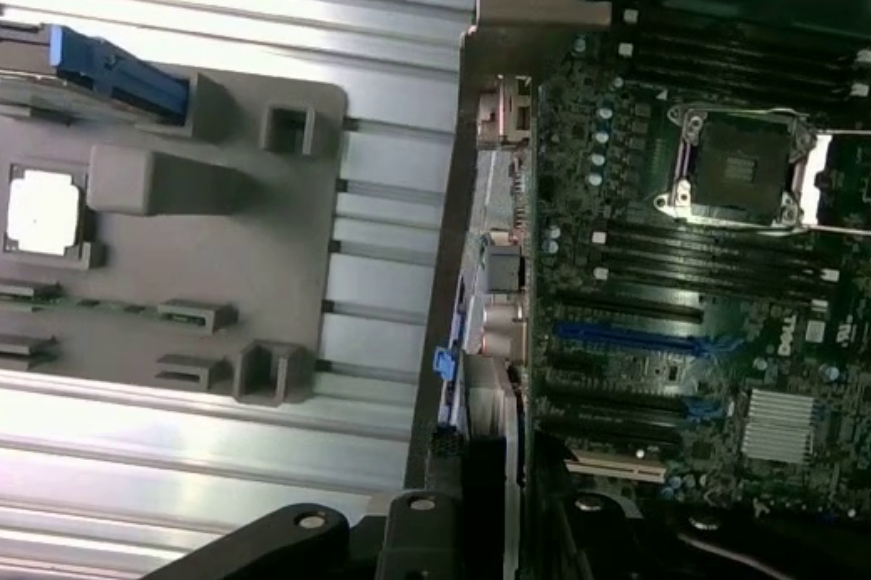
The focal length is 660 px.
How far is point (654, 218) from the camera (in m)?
0.414
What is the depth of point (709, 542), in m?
0.095
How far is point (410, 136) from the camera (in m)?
0.428
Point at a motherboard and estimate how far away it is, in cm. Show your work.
Position in the image: (741, 188)
Edges: (682, 500), (767, 28)
Apparent size = sqrt((767 - 682)**2 + (500 - 28)**2) = 480 px
True size ~ 30.4 cm
Distance = focal length * true size / apparent size = 660 * 30.4 / 480 = 41.8 cm
